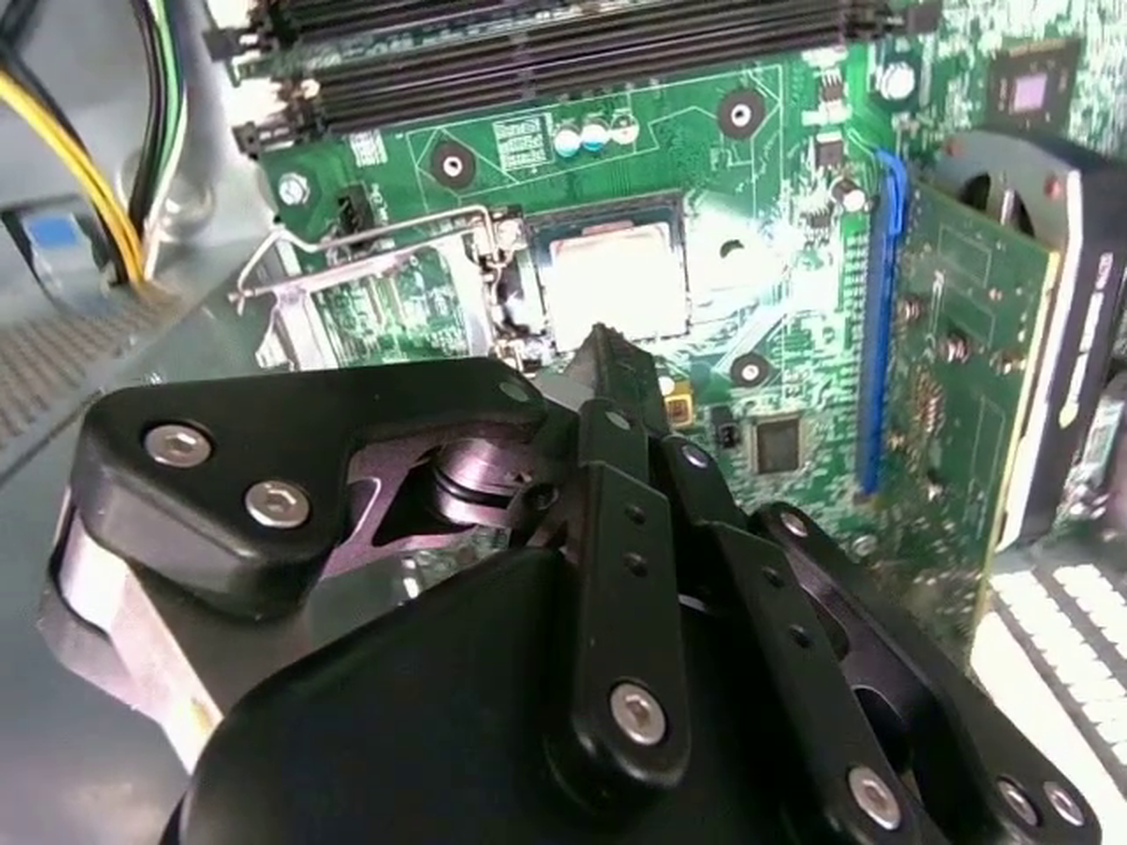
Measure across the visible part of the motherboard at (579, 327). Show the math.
Real size: about 17.4 cm
Edges: (270, 327), (1048, 327)
Apparent size = 1048 - 270 = 778 px
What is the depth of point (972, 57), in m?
0.169
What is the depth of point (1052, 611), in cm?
23.3
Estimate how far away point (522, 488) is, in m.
0.116
